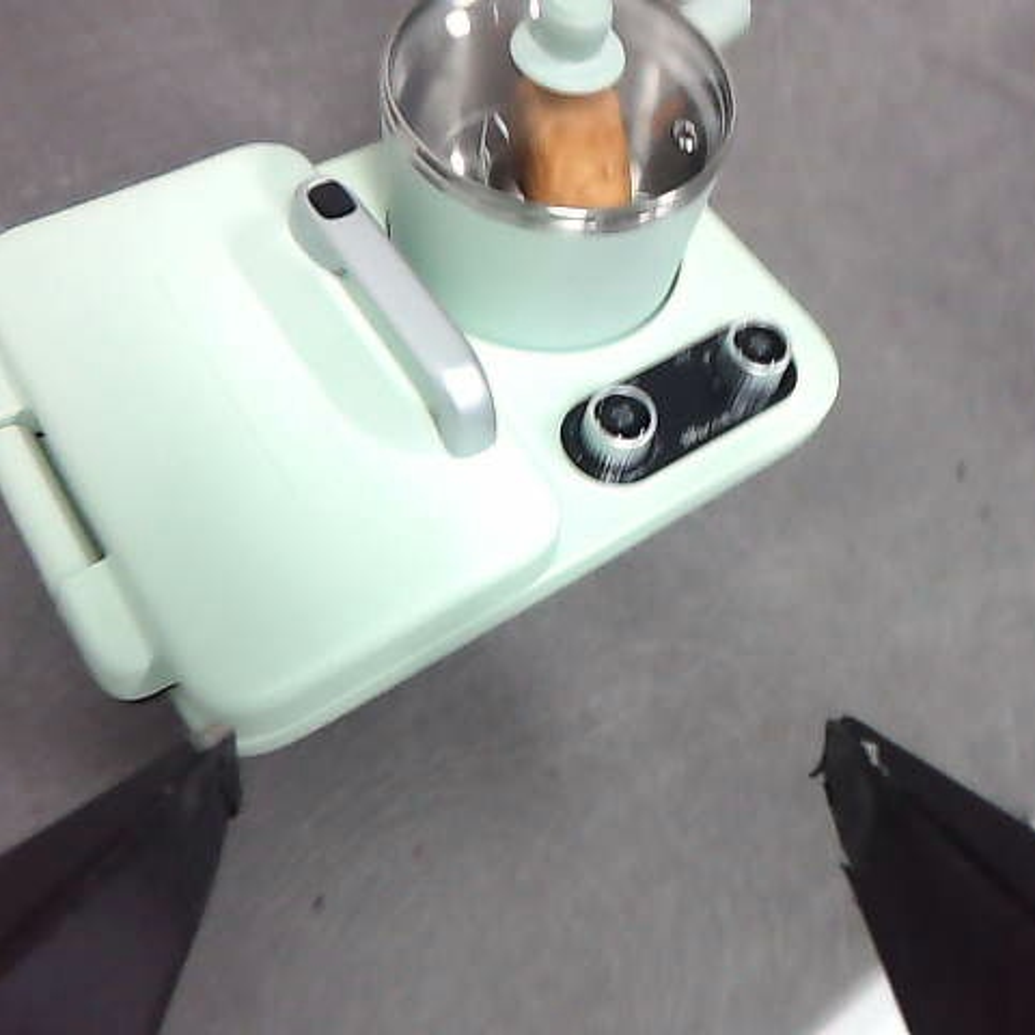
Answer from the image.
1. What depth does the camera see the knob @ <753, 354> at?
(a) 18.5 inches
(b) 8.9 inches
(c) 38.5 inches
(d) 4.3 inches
(a) 18.5 inches
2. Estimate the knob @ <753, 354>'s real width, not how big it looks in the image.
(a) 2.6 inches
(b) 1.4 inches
(b) 1.4 inches
